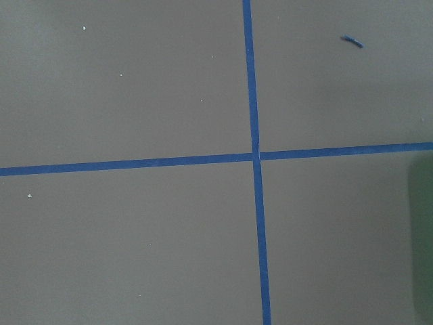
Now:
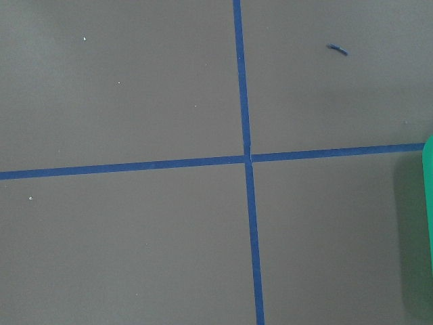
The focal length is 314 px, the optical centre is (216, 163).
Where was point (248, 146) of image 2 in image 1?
[256, 143]
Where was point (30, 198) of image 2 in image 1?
[30, 195]
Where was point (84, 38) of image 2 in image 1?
[84, 28]
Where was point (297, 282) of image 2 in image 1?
[305, 285]
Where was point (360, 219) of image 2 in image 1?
[372, 220]
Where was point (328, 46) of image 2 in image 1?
[342, 38]
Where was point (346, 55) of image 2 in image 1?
[361, 47]
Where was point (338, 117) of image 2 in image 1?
[351, 113]
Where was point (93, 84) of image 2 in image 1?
[93, 76]
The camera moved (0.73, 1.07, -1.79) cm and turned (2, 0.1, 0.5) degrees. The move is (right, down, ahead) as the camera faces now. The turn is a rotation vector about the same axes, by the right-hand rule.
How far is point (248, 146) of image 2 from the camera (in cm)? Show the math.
In image 1: (256, 143)
Lens distortion: small
Without the rotation = (256, 143) rotated by (-2, -0.1, -0.5) degrees = (255, 154)
Disparity in y = 154 − 146 = 8 px, too small to triangulate
Depth ≈ 41.0 cm
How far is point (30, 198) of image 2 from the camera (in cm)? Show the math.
In image 1: (30, 195)
Lens distortion: small
Without the rotation = (30, 195) rotated by (-2, -0.1, -0.5) degrees = (29, 208)
Disparity in y = 208 − 198 = 10 px
Pixels from centre = 208 − 163 = 45 px
Depth = (focal length × move down − pixels from centre × move ahead) ÷ disparity = (314 × 1.07 − 45 × (-1.79)) ÷ 10 = (335.98 − (-80.55)) ÷ 10 = 416.53 ÷ 10 = 41.7 cm
